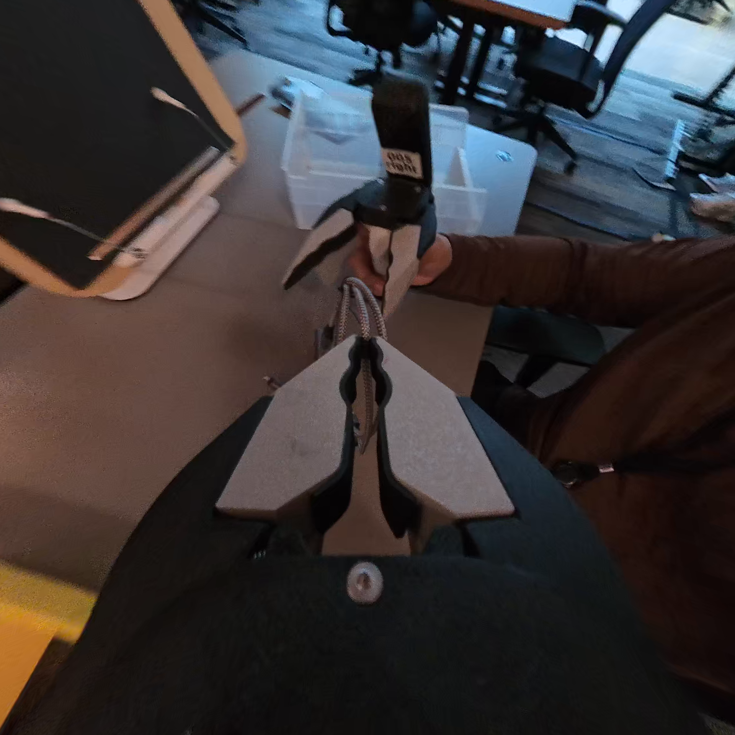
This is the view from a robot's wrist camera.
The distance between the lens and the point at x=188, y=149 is 37.8 centimeters.
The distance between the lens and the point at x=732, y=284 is 34.2 centimeters.
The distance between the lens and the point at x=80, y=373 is 35.4 centimeters.
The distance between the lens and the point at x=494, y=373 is 61.0 centimeters.
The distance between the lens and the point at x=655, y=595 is 30.1 centimeters.
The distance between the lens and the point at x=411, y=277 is 26.6 centimeters.
